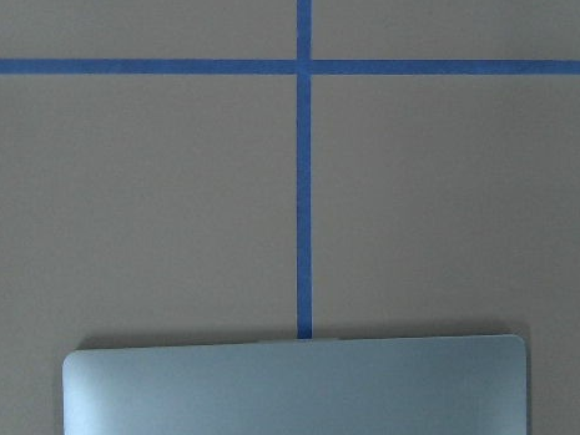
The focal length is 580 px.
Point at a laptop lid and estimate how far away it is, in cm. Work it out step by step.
Position in the image: (430, 404)
Edge pixels: (64, 405), (525, 405)
Apparent size = 525 - 64 = 461 px
Real size ≈ 29.6 cm
Distance from the camera = focal length * real size / apparent size = 580 * 29.6 / 461 = 37.2 cm
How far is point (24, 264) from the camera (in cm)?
37.3
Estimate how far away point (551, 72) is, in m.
0.391
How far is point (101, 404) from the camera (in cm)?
36.5
